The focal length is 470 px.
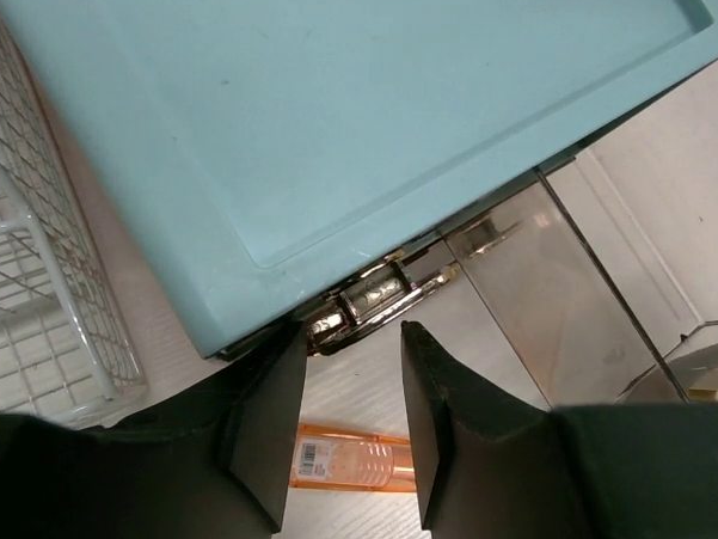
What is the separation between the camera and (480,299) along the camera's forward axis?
24.8 centimetres

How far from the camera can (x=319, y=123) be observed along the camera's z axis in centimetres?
9.0

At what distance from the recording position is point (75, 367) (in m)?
0.200

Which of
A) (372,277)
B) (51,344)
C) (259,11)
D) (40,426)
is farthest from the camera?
(51,344)

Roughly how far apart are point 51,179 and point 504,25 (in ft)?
0.657

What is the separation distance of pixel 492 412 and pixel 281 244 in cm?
4.5

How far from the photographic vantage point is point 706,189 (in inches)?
11.89

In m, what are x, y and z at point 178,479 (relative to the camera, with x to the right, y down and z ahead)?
(-0.021, 0.025, 0.055)

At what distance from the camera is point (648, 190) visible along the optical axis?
0.291 meters

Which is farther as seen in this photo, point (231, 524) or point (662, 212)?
point (662, 212)

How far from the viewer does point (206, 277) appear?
0.077 m

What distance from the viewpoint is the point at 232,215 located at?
0.269ft

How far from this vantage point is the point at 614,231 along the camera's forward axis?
27.8 centimetres

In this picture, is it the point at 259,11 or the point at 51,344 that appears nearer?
the point at 259,11

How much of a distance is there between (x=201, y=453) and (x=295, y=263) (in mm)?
34

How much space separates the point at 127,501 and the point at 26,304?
19.3 cm

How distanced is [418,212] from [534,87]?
0.043 m

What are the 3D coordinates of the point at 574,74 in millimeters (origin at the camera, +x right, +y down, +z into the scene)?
(49, -45, 106)

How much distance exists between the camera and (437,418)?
0.072 meters

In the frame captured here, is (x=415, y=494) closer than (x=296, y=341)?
No

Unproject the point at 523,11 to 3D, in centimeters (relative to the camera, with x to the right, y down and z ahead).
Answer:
(3.8, -6.0, 10.8)

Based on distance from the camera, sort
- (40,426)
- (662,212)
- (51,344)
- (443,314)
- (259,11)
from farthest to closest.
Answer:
(662,212), (443,314), (51,344), (259,11), (40,426)

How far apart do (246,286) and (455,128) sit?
0.175 ft
